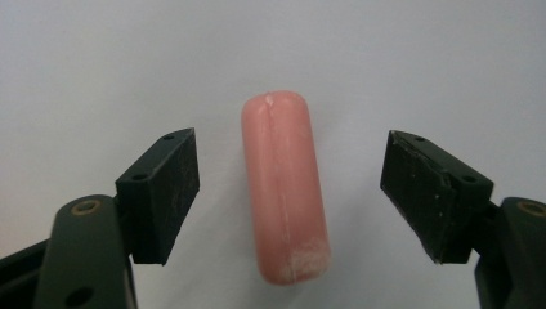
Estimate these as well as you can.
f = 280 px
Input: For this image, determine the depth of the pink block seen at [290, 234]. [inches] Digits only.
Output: 4.2
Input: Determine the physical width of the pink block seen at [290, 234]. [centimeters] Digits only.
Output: 2.8
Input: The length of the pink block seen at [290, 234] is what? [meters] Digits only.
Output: 0.075
